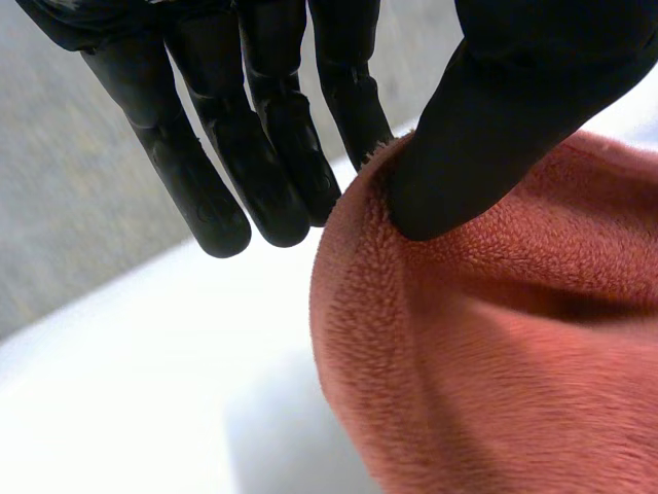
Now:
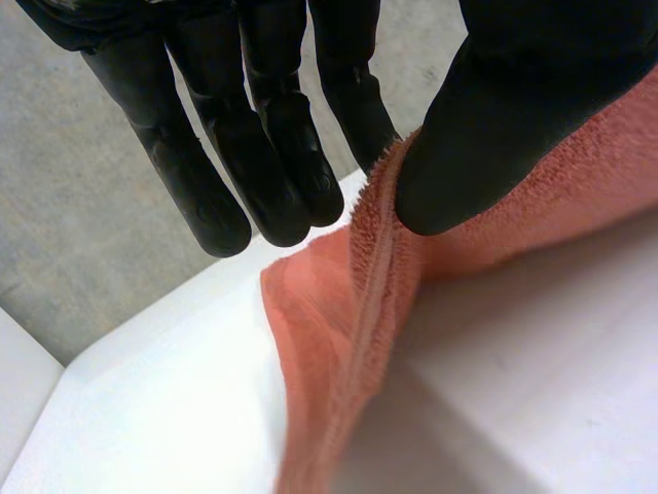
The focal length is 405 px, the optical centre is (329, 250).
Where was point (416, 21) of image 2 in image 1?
[382, 33]
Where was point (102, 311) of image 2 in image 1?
[24, 301]
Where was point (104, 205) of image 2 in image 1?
[33, 189]
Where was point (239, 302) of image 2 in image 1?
[174, 310]
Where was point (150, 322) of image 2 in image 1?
[78, 319]
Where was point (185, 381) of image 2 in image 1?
[109, 396]
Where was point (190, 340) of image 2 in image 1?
[119, 347]
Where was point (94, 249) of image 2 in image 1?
[18, 236]
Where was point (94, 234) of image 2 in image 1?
[19, 219]
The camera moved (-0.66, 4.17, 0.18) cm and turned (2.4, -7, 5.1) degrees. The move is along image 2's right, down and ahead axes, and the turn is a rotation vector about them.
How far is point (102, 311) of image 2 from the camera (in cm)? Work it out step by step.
Same point in image 1: (24, 301)
Lens distortion: small
With the camera's turn undone = (24, 301) rotated by (-2.4, 7, -5.1) degrees = (99, 337)
Disparity in y = 337 - 311 = 26 px
Pixels from centre = 337 - 250 = 87 px
Depth = (focal length * move down - pixels from centre * move ahead) / disparity = (405 * 4.17 - 87 * 0.18) / 26 = (1688.85 - 15.66) / 26 = 1673.19 / 26 = 64.4 cm
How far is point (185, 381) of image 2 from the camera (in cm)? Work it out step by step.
Same point in image 1: (109, 396)
Lens distortion: small
With the camera's turn undone = (109, 396) rotated by (-2.4, 7, -5.1) degrees = (180, 423)
Disparity in y = 423 - 381 = 42 px
Pixels from centre = 423 - 250 = 173 px
Depth = (focal length * move down - pixels from centre * move ahead) / disparity = (405 * 4.17 - 173 * 0.18) / 42 = (1688.85 - 31.14) / 42 = 1657.71 / 42 = 39.5 cm
